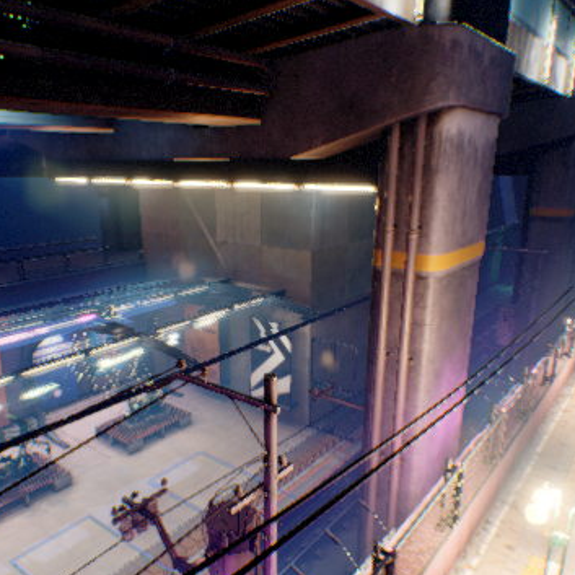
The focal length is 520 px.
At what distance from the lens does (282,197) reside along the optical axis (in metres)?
24.7

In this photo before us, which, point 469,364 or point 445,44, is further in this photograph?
point 469,364

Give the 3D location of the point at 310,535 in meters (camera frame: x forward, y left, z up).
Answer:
(20.24, -0.89, -9.93)

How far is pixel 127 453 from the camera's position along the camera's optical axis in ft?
77.3

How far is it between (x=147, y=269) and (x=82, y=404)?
882cm

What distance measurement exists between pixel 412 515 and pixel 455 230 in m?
5.84

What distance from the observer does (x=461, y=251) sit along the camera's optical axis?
38.6ft

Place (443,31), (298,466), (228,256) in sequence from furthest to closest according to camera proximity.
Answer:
(228,256) → (298,466) → (443,31)

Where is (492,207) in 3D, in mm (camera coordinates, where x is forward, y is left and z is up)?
(67596, -25724, 9788)

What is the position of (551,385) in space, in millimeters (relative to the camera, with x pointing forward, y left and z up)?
(14924, -7449, -2820)

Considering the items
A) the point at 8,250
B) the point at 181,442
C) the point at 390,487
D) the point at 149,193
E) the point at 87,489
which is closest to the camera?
the point at 390,487

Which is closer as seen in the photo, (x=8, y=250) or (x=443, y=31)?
(x=443, y=31)

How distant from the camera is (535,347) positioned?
23361 millimetres

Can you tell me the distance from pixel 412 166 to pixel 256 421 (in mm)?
19345

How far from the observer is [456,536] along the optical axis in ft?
29.7

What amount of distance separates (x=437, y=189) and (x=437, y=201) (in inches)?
8.7

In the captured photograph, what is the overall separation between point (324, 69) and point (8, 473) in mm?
19439

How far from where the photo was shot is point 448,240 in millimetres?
11020

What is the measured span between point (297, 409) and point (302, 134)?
1787 centimetres

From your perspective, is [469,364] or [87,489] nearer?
[87,489]

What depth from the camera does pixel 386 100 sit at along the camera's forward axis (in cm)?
1024

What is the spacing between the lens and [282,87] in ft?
38.0

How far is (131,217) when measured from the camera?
4111cm
